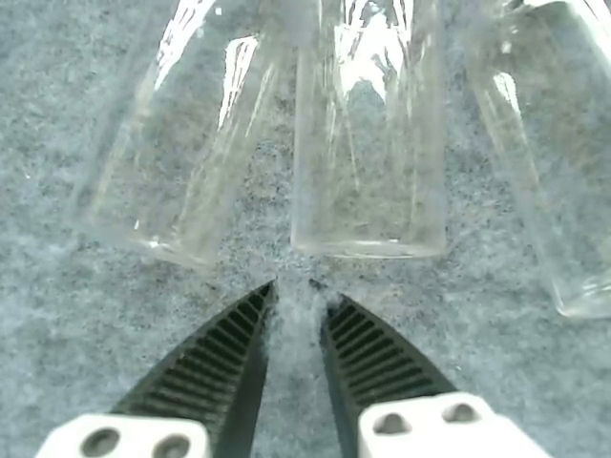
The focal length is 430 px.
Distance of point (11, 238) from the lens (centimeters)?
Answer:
14.7cm
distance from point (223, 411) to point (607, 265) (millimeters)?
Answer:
123mm
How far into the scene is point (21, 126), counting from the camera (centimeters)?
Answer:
15.1cm
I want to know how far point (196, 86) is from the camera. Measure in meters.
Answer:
0.148m
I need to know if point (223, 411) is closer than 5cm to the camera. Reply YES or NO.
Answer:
NO
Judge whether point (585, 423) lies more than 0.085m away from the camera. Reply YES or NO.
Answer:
YES
